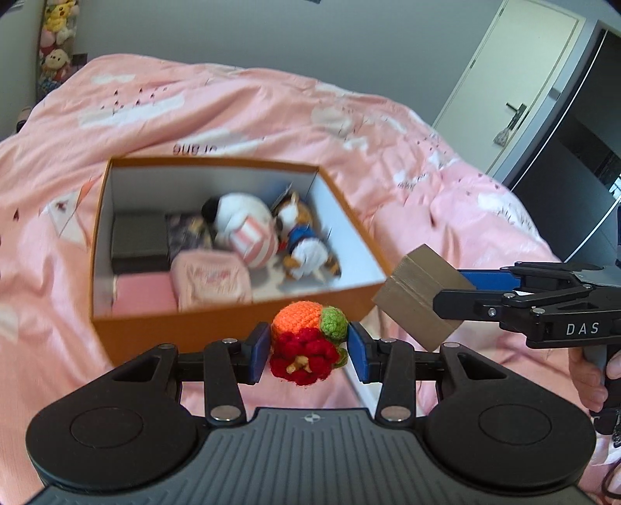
> In this photo, does the crochet fruit toy located at column 308, row 342 lie less than 5.5 centimetres from the point the shot was taken from? Return a boolean.
False
> In this photo, does the orange box located at column 162, row 326 lie less than 10 centimetres from the point the shot was taken from? Return a boolean.
False
> In this photo, does pixel column 297, row 327 lie less than 6.8 centimetres from the point the shot was taken from? Return a boolean.
False
> In this photo, does pixel column 413, row 75 lie less than 300 centimetres from the point the shot was taken from? Return a boolean.
True
